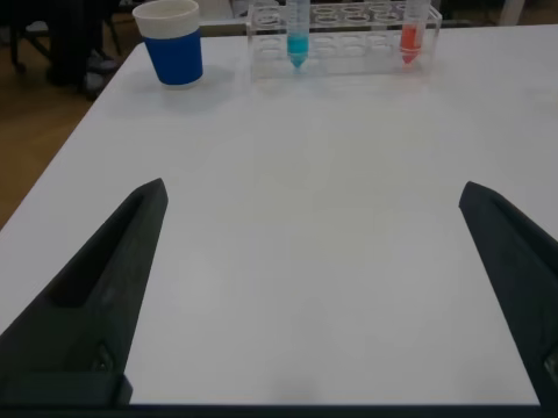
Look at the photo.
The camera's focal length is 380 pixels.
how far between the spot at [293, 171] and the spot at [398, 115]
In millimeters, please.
153
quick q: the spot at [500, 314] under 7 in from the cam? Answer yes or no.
No
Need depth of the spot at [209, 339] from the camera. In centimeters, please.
23.9
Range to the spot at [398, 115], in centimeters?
42.0
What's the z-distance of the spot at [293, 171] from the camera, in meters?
0.356
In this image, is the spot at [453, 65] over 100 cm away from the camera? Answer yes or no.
No
